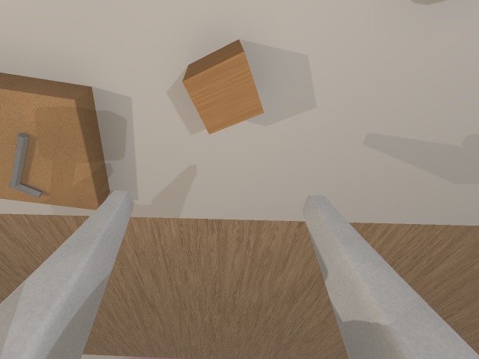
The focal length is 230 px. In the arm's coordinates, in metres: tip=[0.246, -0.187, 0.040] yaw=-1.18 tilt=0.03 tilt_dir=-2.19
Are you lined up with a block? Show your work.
Block: at (223, 88)
Going straight down, the gripper lands at: (216, 107)
Gap right in the image ≈ 0.005 m
Gap up in the image ≈ 0.015 m
Image right, in the arm's axes = (cos(yaw), sin(yaw)) = (cos(-1.18), sin(-1.18)) = (0.381, -0.925)
Image up, in the arm's axes = (-sin(yaw), cos(yaw)) = (0.925, 0.381)
Move = gap right × image right + gap up × image up = 0.005 × (0.381, -0.925) + 0.015 × (0.925, 0.381) = (0.016, 0.001) m
New position = tip + move = (0.246, -0.187) + (0.016, 0.001) = (0.262, -0.186) m
Distance to move = √(0.016² + 0.001²) = 0.016 m
Lined up (within 0.02 m)? 0.016 < 0.02, so yes
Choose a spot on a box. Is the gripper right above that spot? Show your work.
Box: at (13, 110)
Going straight down, the gripper lands at: (216, 107)
Gap right in the image ≈ -0.183 m
Gap up in the image ≈ -0.009 m
Image right, in the arm's axes = (cos(yaw), sin(yaw)) = (cos(-1.18), sin(-1.18)) = (0.381, -0.925)
Image up, in the arm's axes = (-sin(yaw), cos(yaw)) = (0.925, 0.381)
Move = gap right × image right + gap up × image up = -0.183 × (0.381, -0.925) + (-0.009) × (0.925, 0.381) = (-0.078, 0.166) m
New position = tip + move = (0.246, -0.187) + (-0.078, 0.166) = (0.168, -0.021) m
Distance to move = √((-0.078)² + 0.166²) = 0.183 m
Lined up (within 0.02 m)? 0.183 ≥ 0.02, so no
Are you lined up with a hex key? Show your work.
Hex key: at (19, 168)
Going straight down, the gripper lands at: (216, 107)
Gap right in the image ≈ -0.206 m
Gap up in the image ≈ -0.070 m
Image right, in the arm's axes = (cos(yaw), sin(yaw)) = (cos(-1.18), sin(-1.18)) = (0.381, -0.925)
Image up, in the arm's axes = (-sin(yaw), cos(yaw)) = (0.925, 0.381)
Move = gap right × image right + gap up × image up = -0.206 × (0.381, -0.925) + (-0.070) × (0.925, 0.381) = (-0.143, 0.164) m
New position = tip + move = (0.246, -0.187) + (-0.143, 0.164) = (0.103, -0.023) m
Distance to move = √((-0.143)² + 0.164²) = 0.218 m
Lined up (within 0.02 m)? 0.218 ≥ 0.02, so no
